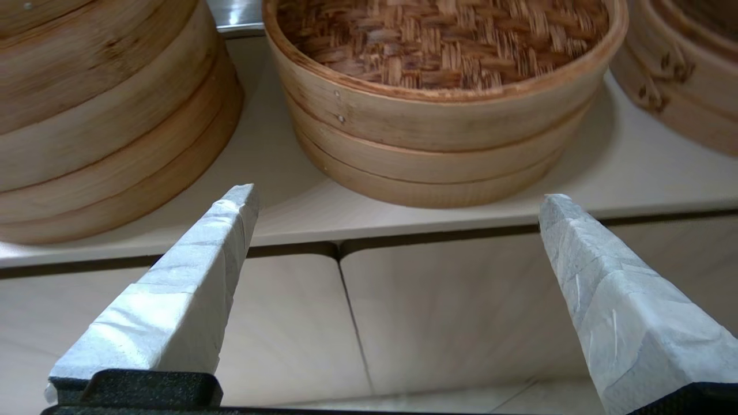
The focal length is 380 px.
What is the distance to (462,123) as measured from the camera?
0.25 metres

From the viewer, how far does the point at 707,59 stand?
29.9cm

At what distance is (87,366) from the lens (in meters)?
0.07

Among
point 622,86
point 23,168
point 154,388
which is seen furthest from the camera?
point 622,86

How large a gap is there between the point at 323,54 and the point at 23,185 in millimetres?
225

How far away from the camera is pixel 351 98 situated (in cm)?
25.3

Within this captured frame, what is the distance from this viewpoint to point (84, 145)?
244mm

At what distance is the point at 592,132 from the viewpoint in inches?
13.64

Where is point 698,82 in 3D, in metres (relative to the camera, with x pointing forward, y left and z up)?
(0.311, -0.277, 0.109)

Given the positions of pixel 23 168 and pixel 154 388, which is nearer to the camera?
pixel 154 388

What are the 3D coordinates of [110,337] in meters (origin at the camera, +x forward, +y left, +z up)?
(0.071, 0.050, -0.024)

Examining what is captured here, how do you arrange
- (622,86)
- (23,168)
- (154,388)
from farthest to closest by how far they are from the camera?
1. (622,86)
2. (23,168)
3. (154,388)

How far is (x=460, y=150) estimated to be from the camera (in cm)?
26.4

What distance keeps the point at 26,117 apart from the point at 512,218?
334 millimetres

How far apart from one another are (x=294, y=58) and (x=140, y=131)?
12.2cm

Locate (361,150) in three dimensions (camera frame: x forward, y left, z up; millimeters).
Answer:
(288, 6, 47)

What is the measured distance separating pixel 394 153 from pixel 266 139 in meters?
0.14

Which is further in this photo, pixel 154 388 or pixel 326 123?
pixel 326 123

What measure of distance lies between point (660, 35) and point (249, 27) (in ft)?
1.40

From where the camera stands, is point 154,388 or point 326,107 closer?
point 154,388

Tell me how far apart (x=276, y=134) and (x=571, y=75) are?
0.25 metres

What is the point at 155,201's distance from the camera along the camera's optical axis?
31.0 cm

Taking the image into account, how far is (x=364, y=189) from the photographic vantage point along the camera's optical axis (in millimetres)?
323
